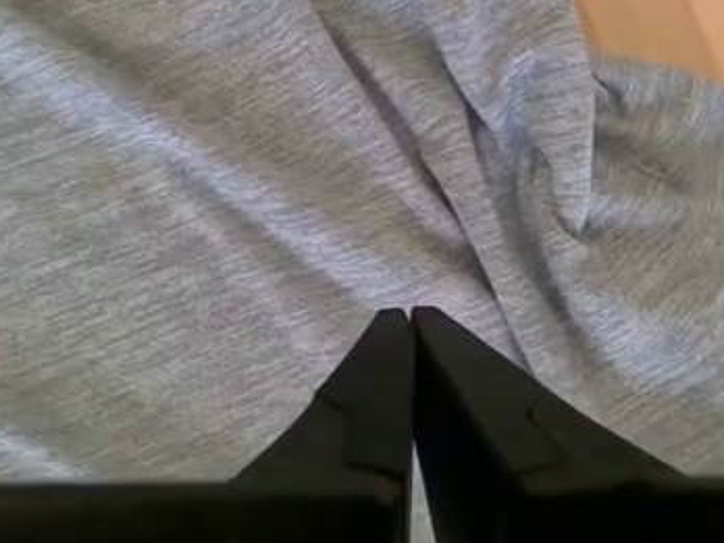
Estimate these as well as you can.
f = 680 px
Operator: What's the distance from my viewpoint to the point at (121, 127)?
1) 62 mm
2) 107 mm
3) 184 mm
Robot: 3)
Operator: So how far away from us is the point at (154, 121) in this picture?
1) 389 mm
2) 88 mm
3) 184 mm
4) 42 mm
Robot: 3)
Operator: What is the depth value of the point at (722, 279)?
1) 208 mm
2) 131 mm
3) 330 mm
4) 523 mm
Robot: 1)
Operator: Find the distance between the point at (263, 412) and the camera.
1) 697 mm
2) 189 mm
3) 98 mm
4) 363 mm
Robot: 2)
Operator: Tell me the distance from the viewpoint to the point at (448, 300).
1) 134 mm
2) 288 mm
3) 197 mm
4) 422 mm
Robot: 3)
